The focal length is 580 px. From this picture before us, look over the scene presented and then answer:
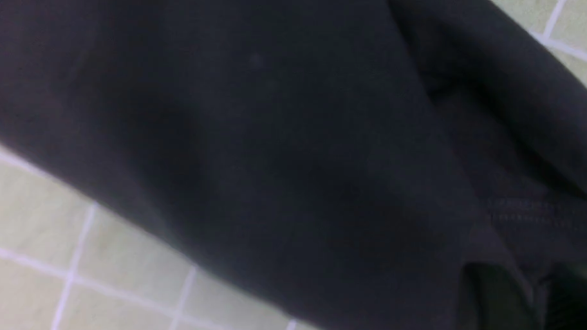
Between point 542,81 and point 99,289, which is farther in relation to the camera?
point 99,289

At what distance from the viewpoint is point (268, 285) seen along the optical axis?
23.6 cm

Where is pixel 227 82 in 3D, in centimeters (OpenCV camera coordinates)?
(-2.5, -3.1, 21.9)

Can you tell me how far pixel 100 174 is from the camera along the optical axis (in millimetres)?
234

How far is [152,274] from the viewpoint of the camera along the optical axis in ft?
0.818

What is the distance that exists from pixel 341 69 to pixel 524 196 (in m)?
0.087

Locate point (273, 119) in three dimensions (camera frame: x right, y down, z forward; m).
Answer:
(-0.008, -0.017, 0.220)

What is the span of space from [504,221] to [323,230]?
71mm

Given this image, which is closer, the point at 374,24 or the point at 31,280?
the point at 374,24

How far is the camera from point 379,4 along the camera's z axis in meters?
0.212

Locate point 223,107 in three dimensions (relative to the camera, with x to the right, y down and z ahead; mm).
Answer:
(-26, -22, 220)

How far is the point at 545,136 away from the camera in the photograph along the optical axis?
0.708ft

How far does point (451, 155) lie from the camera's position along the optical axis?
22.3 cm

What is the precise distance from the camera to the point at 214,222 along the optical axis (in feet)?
0.755

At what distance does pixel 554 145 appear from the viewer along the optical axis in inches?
8.50

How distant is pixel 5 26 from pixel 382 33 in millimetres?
141

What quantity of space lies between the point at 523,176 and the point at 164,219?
14.2cm

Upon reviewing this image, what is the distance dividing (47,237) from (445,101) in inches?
6.75

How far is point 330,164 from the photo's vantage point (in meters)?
0.223

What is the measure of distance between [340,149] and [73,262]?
12.3cm
